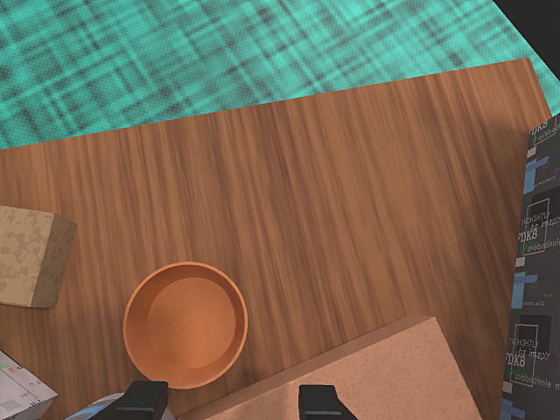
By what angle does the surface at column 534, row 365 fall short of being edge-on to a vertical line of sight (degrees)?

0

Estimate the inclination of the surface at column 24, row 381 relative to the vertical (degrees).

0

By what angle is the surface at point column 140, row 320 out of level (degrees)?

73

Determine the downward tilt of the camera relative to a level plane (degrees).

76

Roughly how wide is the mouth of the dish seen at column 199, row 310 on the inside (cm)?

4.9

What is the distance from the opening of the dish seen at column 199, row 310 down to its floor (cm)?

2.0

